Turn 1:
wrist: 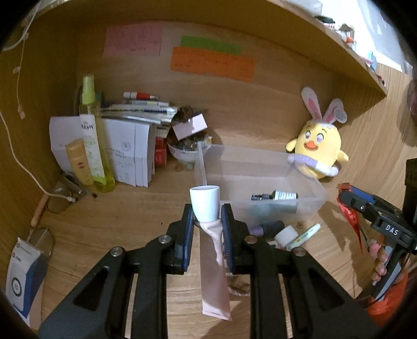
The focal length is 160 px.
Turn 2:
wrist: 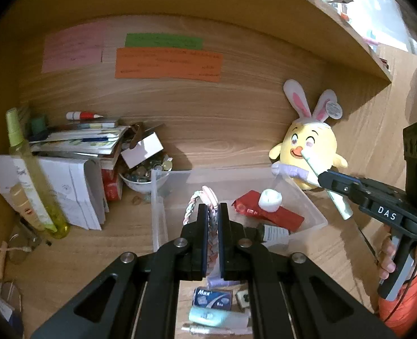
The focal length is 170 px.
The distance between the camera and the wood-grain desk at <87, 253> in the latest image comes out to 7.8in.
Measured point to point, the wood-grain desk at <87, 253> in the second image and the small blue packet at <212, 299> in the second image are 7.8in apart.
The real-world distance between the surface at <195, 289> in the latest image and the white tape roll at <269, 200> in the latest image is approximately 7.3in.
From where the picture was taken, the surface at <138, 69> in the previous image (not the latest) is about 11.9in away.
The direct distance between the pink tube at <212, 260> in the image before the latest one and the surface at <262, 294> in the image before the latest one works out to 2.3in.
